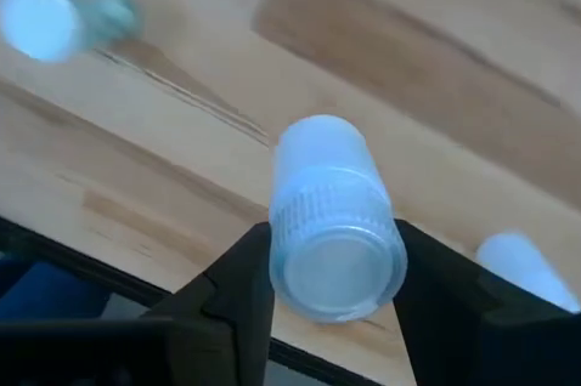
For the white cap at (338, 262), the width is 29 millimetres.
